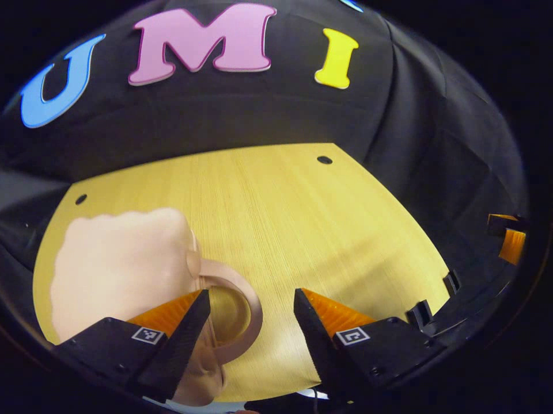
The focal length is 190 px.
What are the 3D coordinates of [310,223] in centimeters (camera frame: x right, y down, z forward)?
(7.4, 4.2, 39.6)

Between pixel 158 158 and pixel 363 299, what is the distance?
669mm

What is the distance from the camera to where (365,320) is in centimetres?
7.9

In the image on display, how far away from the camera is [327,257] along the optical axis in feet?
1.12

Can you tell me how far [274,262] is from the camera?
12.62 inches

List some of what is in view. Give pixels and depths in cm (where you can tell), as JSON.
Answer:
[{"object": "light wood-grain tabletop", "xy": [299, 230], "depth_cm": 38.1}, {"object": "rounded loop handle", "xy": [236, 311]}]

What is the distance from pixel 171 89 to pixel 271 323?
1.907 ft

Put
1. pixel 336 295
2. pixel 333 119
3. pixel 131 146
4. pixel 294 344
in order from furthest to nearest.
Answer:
pixel 333 119
pixel 131 146
pixel 336 295
pixel 294 344

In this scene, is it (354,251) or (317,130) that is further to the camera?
(317,130)

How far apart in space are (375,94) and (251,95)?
14.80 inches

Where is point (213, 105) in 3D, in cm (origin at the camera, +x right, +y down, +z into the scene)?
(-15.2, -30.0, 38.7)

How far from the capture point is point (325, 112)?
49.2 cm

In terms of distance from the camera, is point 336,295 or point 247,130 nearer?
point 336,295

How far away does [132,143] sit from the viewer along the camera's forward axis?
0.38 metres

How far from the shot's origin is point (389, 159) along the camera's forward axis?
53.3 centimetres

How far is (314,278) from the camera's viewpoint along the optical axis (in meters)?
0.30

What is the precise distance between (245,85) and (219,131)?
0.17m

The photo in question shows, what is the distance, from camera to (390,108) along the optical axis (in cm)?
40.0
